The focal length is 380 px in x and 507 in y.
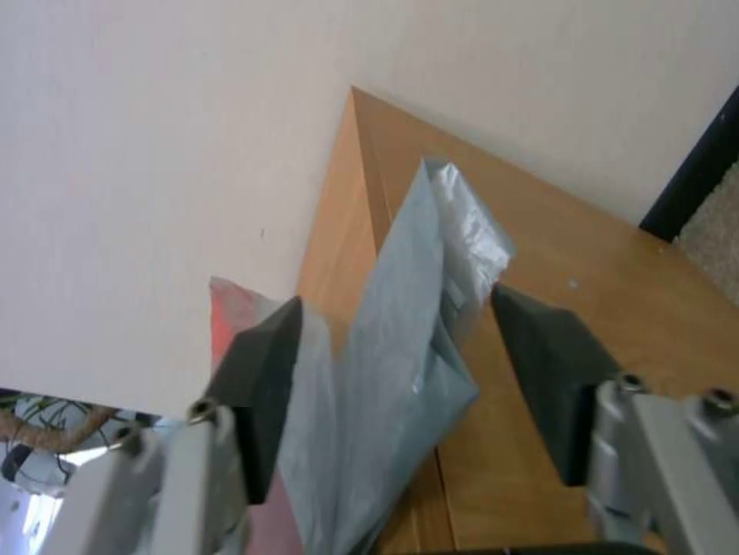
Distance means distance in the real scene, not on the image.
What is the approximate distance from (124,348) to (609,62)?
23.90 inches

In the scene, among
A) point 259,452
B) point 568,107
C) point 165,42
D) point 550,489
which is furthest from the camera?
point 568,107

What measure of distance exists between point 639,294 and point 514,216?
0.118m

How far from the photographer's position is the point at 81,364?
0.470 m

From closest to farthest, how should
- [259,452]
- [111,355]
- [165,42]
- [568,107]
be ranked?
[259,452] < [165,42] < [568,107] < [111,355]

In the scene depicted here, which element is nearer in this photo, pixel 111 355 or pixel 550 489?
pixel 550 489

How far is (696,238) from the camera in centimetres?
44.8

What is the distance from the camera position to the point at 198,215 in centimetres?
39.7

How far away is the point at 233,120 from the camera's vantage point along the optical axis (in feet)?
1.173

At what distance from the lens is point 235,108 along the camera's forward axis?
1.158 ft

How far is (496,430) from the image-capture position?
14.8cm

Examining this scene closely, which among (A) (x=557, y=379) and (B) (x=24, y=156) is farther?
(B) (x=24, y=156)

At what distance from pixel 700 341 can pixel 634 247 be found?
12.0 centimetres

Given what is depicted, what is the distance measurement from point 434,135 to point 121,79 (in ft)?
0.944

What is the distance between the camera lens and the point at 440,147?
0.342m

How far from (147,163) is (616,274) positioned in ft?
1.452

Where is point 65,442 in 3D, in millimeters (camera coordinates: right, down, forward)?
(-813, 328, 979)

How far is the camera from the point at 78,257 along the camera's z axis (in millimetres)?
402

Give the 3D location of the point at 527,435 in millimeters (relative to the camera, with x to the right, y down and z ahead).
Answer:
(65, 49, 153)

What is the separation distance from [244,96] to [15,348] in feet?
1.243

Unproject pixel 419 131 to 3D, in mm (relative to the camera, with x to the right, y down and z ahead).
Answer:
(46, -102, 347)

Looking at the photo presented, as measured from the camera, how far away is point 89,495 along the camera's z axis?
0.064 metres

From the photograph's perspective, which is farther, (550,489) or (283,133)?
(283,133)
